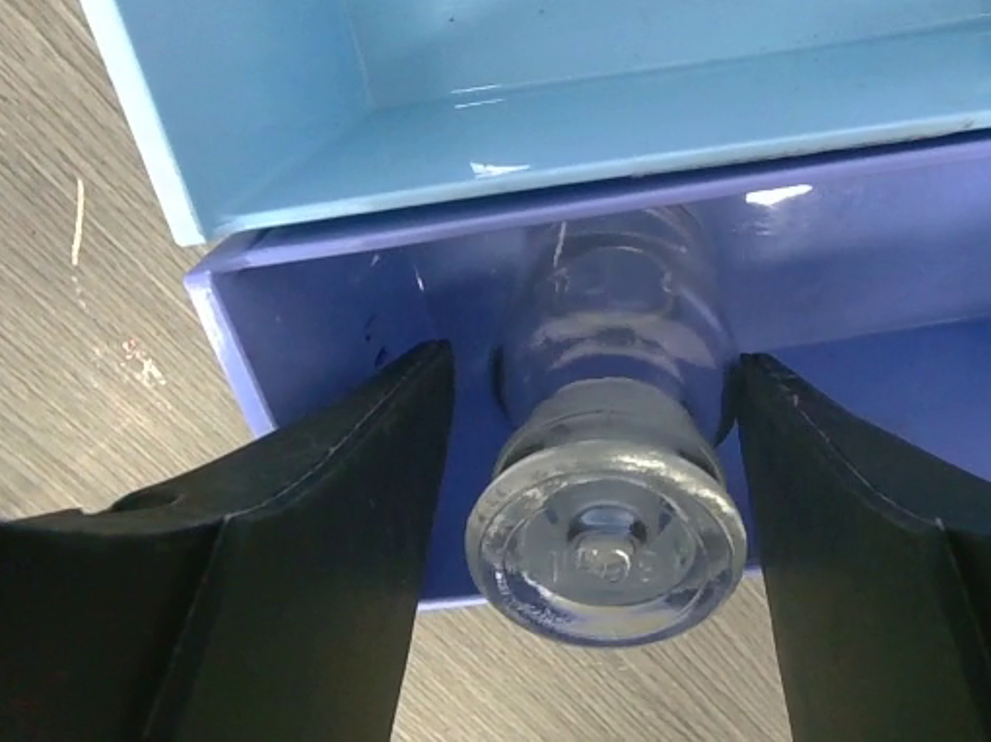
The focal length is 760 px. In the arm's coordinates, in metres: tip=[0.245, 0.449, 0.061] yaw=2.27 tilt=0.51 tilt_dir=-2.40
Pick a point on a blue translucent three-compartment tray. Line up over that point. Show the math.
Blue translucent three-compartment tray: at (358, 8)
Where the gripper would land: (591, 366)
Offset right in the image ≈ -0.052 m
Offset up in the image ≈ 0.065 m
Image right, in the arm's axes = (cos(yaw), sin(yaw)) = (cos(2.27), sin(2.27)) = (-0.644, 0.765)
Image up, in the arm's axes = (-sin(yaw), cos(yaw)) = (-0.765, -0.644)
Move = offset right × image right + offset up × image up = -0.052 × (-0.644, 0.765) + 0.065 × (-0.765, -0.644) = (-0.016, -0.082) m
Target = tip + move = (0.245, 0.449) + (-0.016, -0.082) = (0.229, 0.367) m
Length of the move = √((-0.016)² + (-0.082)²) = 0.084 m
Lined up already (within 0.02 m)? 0.084 ≥ 0.02, so no
